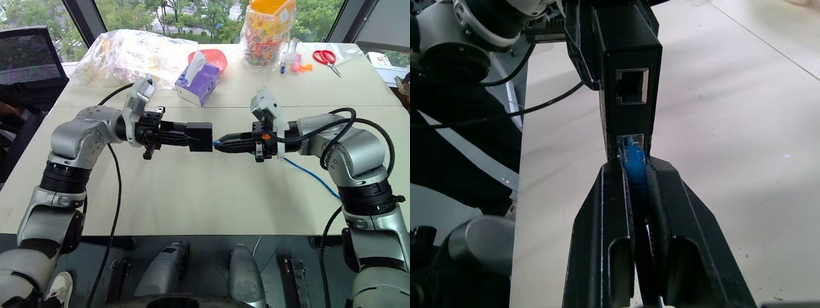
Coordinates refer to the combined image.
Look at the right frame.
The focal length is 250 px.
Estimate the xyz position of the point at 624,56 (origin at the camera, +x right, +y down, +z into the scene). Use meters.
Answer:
(0.004, -0.032, 0.082)

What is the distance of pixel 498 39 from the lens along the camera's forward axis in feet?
0.752

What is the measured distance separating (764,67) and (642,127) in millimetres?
314

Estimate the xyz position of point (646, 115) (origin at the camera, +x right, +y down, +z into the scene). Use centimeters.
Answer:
(1.3, -1.4, 9.6)

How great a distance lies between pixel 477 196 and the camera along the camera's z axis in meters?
0.909

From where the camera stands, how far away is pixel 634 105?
9.3 cm

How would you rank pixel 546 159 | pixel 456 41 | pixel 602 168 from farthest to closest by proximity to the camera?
pixel 546 159, pixel 456 41, pixel 602 168

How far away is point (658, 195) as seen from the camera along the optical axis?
7.0 centimetres

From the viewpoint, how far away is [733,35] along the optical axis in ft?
1.273

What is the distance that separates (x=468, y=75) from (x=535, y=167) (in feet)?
0.403

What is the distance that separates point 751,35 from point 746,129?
19.7cm

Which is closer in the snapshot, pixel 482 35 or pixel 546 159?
pixel 482 35

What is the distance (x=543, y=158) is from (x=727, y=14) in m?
0.392

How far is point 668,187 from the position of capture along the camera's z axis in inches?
2.76

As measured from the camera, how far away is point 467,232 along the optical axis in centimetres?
36.2

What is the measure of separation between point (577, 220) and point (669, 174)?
30 millimetres

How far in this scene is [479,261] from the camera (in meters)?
0.357

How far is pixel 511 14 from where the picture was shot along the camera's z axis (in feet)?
0.699

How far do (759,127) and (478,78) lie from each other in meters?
0.299

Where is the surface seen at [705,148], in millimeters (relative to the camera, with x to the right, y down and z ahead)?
(99, -5, 264)

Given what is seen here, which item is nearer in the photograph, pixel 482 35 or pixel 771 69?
pixel 482 35

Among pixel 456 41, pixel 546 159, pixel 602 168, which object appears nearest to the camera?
pixel 602 168
